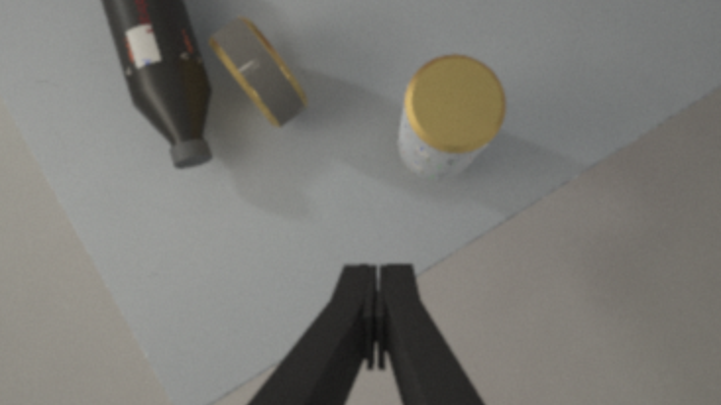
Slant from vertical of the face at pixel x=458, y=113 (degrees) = 90
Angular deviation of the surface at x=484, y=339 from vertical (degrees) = 90
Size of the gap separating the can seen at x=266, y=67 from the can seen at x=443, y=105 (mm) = 76
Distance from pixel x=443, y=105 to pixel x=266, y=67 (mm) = 134
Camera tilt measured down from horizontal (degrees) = 83
